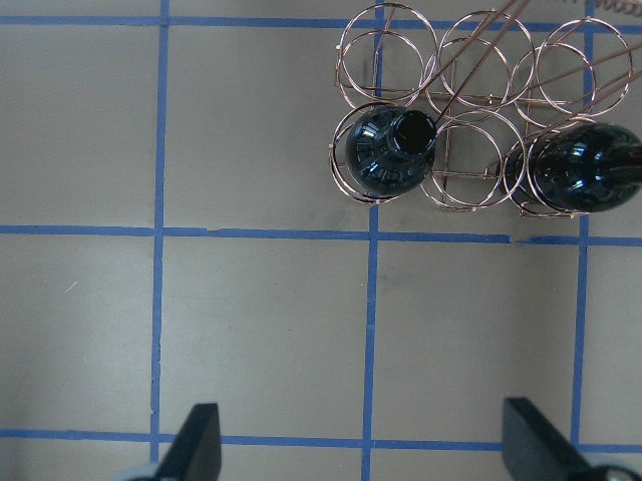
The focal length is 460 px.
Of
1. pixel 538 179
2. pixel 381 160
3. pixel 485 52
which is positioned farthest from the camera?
pixel 485 52

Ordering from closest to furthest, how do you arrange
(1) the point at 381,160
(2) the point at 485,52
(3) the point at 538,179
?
(1) the point at 381,160 < (3) the point at 538,179 < (2) the point at 485,52

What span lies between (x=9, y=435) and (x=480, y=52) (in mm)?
700

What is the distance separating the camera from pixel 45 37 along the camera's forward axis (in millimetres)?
524

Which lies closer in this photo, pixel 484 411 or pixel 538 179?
pixel 538 179

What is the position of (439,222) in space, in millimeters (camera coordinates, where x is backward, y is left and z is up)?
(-526, -128, 17)

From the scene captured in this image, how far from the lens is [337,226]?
528mm

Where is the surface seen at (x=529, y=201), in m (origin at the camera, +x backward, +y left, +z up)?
(-0.487, -0.212, 0.038)

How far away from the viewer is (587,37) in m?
0.522

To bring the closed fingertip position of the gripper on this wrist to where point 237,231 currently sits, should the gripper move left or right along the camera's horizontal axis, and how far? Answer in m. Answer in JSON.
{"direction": "left", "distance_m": 0.113}

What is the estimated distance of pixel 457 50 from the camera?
1.717ft

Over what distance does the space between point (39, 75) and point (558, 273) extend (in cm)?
63.2

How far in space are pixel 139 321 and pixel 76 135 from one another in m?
0.224

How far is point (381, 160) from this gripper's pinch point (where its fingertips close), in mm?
208

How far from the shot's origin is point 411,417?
53.2cm

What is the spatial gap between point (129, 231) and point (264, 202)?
0.157m

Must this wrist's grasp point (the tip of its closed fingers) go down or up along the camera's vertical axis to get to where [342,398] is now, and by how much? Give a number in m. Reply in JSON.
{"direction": "down", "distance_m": 0.125}

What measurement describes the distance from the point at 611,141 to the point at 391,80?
0.817ft

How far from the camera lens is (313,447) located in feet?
1.751

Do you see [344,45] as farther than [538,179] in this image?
Yes

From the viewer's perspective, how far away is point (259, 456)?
21.04 inches

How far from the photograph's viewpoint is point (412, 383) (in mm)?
531

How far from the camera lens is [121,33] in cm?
52.4

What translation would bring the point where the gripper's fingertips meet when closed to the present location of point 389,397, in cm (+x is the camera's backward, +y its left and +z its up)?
(-37.2, -6.1, -12.3)

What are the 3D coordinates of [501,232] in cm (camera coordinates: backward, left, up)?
(-52.6, -19.8, 0.5)

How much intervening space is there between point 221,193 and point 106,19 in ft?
0.776
